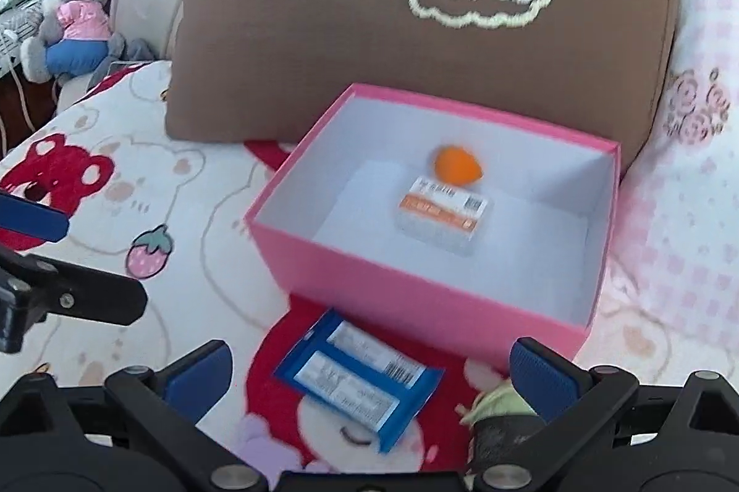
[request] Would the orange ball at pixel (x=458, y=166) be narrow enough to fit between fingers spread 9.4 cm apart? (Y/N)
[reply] Y
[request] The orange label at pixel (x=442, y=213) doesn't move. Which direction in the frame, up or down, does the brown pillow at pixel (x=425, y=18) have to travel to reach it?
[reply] down
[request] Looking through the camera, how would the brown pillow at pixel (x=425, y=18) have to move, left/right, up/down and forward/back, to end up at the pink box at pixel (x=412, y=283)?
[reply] 2.4 cm to the left / 23.9 cm down / 8.9 cm back
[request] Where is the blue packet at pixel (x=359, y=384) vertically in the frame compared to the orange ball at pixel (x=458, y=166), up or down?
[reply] down
